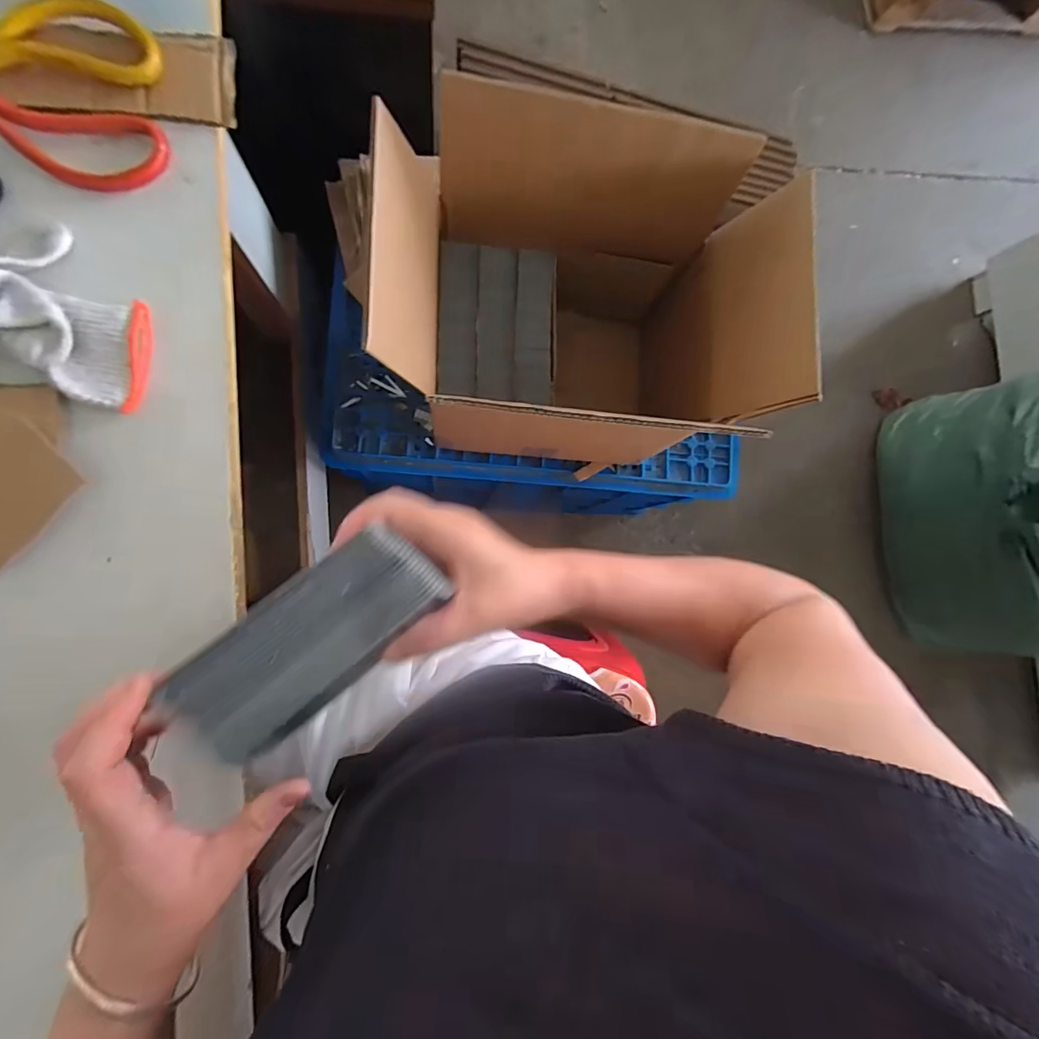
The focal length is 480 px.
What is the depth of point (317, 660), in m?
0.228
